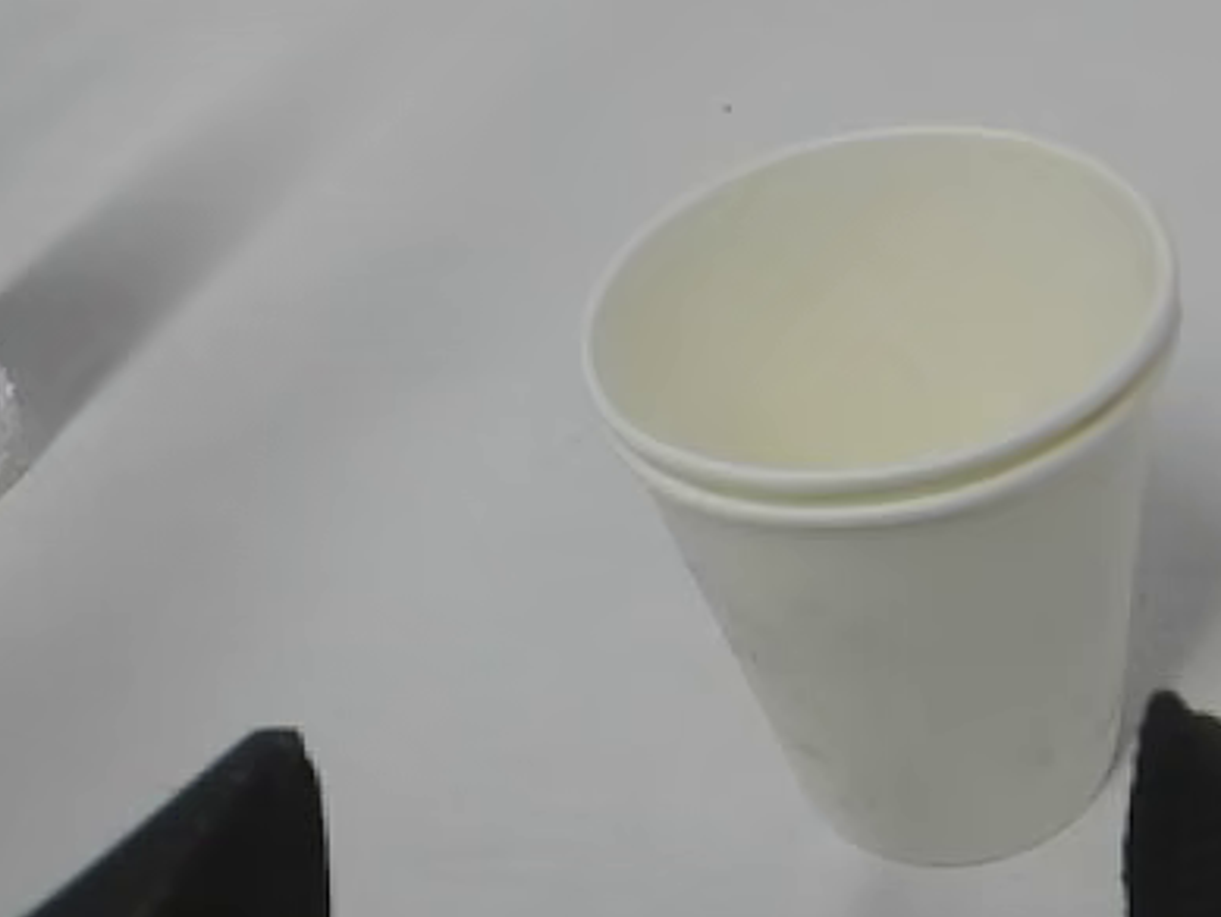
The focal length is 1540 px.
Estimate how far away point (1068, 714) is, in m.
0.21
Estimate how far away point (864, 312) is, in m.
0.22
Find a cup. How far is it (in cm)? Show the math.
Pixel: (874, 362)
Edge pixels: (789, 155), (1116, 752)
Apparent size = sqrt((1116 - 789)**2 + (752 - 155)**2) = 681 px
Physical size ~ 10.1 cm
Distance = focal length * physical size / apparent size = 1540 * 10.1 / 681 = 22.8 cm
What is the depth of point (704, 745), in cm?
26.2
